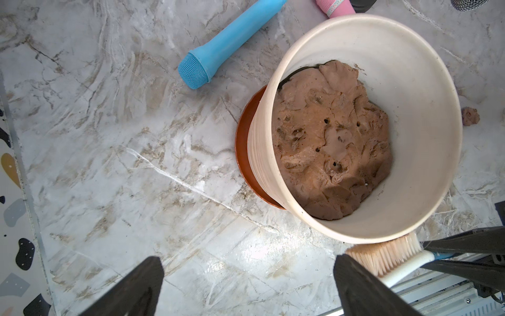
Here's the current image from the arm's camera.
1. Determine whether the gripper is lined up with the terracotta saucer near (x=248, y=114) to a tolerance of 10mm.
no
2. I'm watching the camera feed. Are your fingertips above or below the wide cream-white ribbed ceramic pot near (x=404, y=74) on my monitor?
below
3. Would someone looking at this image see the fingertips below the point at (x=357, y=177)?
yes
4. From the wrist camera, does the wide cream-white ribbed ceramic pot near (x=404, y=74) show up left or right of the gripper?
right
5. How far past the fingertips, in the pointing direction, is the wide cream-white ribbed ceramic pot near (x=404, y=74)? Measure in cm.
17.1cm
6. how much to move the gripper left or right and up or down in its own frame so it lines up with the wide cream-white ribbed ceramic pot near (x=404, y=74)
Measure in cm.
right: 18.5cm, up: 8.3cm
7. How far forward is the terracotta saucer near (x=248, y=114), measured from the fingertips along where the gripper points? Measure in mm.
248mm
